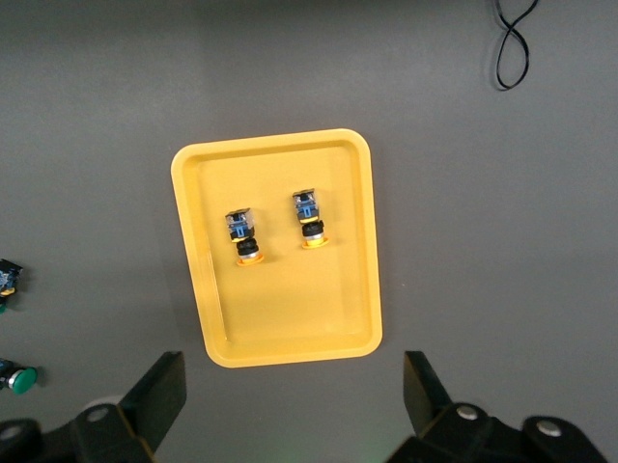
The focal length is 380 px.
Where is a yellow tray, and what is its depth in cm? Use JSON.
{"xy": [305, 304], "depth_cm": 57.6}
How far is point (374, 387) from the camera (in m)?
0.61
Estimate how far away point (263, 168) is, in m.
0.53
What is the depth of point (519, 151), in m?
0.52
